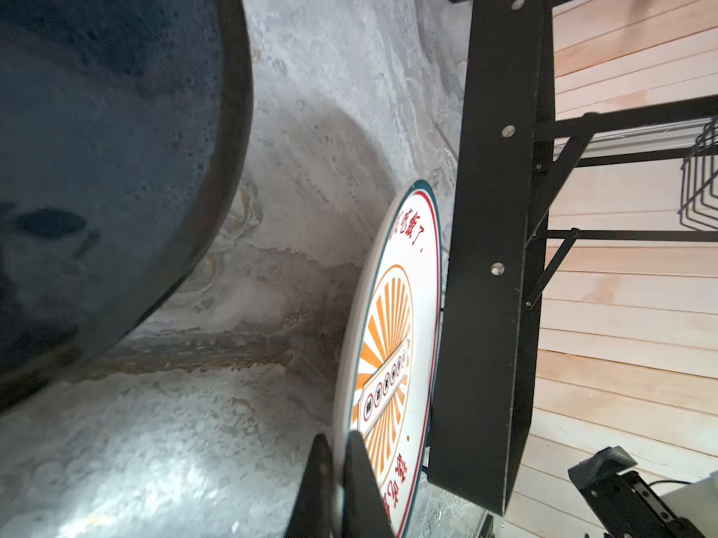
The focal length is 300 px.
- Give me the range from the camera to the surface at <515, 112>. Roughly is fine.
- 0.23 m.
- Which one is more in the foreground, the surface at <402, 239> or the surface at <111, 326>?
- The surface at <111, 326>.
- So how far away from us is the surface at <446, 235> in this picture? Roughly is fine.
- 0.31 m.
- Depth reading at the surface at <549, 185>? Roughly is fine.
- 0.22 m.
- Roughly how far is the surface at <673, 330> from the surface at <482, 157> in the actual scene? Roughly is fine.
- 0.74 m.
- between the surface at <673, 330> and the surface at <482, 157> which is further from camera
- The surface at <673, 330>.
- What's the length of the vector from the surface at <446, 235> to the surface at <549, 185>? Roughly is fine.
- 0.10 m.
